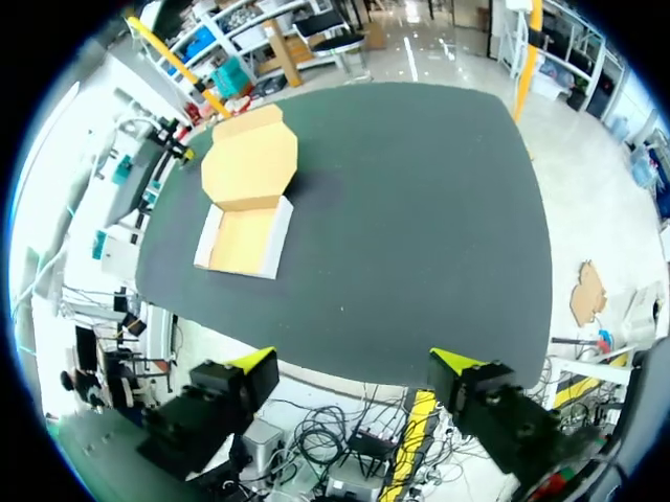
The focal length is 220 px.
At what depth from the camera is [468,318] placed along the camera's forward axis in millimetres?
277

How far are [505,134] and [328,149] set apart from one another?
1.314 feet

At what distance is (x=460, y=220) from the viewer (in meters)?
0.312

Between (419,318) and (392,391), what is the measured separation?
77.2 cm

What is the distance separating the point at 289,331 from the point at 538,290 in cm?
41.3

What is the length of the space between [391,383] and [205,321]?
0.386 meters

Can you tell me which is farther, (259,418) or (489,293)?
(259,418)

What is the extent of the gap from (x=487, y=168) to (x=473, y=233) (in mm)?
146

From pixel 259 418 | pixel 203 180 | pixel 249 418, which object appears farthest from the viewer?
pixel 259 418

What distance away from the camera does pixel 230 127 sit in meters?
0.324

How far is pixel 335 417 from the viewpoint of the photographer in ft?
2.829

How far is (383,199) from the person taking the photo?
350 millimetres

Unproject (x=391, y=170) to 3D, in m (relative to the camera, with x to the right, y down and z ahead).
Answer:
(0.073, -0.175, 0.361)

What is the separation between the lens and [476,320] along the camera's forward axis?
10.73 inches

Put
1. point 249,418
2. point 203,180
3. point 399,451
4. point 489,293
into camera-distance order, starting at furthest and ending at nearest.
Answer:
1. point 399,451
2. point 203,180
3. point 489,293
4. point 249,418

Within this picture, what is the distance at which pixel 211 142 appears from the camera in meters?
0.568

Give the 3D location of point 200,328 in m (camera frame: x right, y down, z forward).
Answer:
(-1.103, 0.445, 1.301)

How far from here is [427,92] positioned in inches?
15.68

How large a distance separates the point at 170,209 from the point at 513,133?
1.009m

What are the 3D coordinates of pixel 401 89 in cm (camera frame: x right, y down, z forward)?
(13.4, -46.7, 41.8)

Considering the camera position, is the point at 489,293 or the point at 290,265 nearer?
the point at 489,293

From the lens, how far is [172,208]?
20.97 inches

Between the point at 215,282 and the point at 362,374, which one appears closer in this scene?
the point at 362,374
